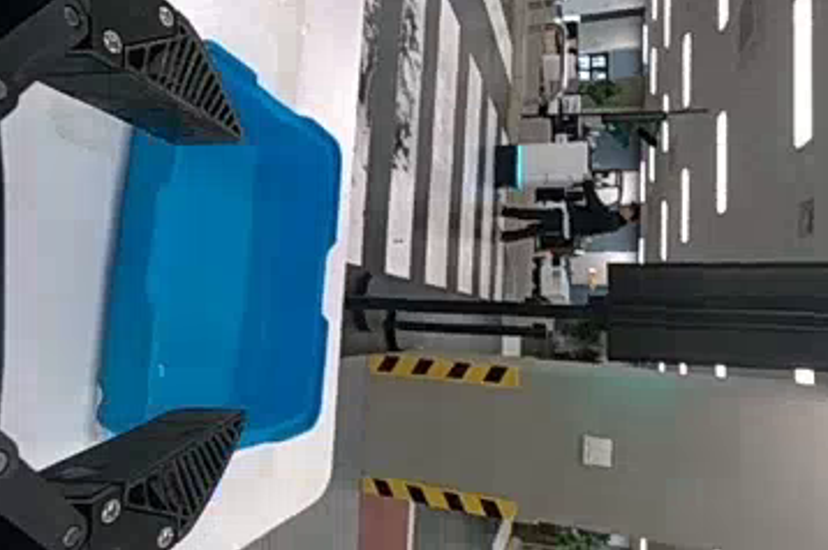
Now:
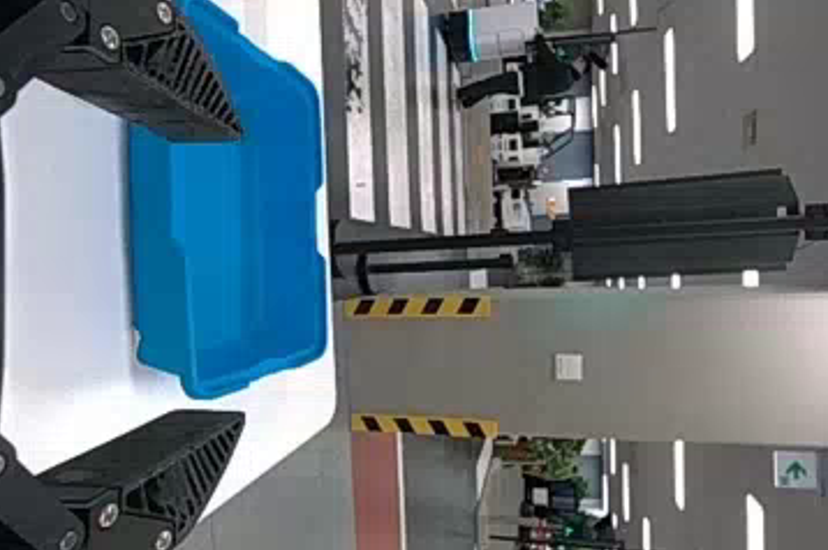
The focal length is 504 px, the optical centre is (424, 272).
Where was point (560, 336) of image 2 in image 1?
[591, 417]
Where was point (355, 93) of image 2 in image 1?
[402, 152]
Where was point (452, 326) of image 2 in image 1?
[476, 394]
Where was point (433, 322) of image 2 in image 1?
[458, 387]
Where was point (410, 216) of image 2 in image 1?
[446, 276]
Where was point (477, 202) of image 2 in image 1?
[516, 268]
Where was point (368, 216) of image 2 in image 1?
[404, 272]
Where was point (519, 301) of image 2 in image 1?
[550, 375]
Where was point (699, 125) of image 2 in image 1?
[751, 210]
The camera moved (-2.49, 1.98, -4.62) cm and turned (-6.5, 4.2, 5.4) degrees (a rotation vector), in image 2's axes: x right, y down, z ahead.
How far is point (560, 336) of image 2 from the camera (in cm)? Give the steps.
Match in image 1: (591, 417)
Lens distortion: small
Without the rotation = (591, 417) rotated by (6.5, -4.2, -5.4) degrees = (557, 341)
Parallax in y = 341 - 336 = 5 px, too small to triangulate
Depth ≈ 247.7 cm
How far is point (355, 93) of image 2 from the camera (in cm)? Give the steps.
Match in image 1: (402, 152)
Lens distortion: small
Without the rotation = (402, 152) rotated by (6.5, -4.2, -5.4) degrees = (349, 93)
Parallax in x = 349 - 355 = -6 px, too small to triangulate
Depth ≈ 301.7 cm
